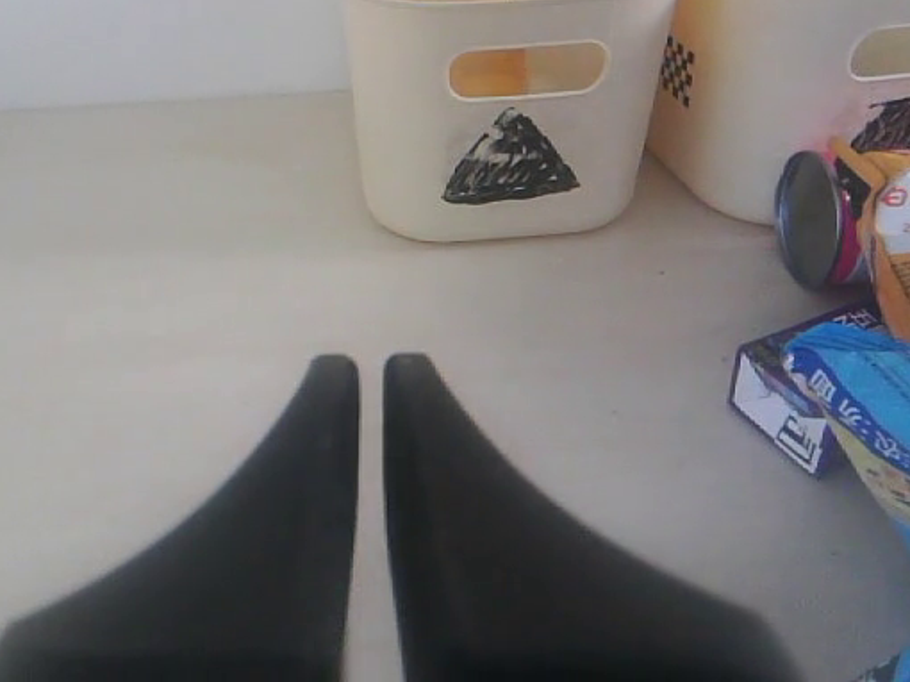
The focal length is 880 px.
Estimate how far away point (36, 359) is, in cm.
42.0
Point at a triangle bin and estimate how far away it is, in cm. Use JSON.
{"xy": [414, 93], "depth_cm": 42.8}
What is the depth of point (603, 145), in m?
0.458
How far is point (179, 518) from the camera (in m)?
0.340
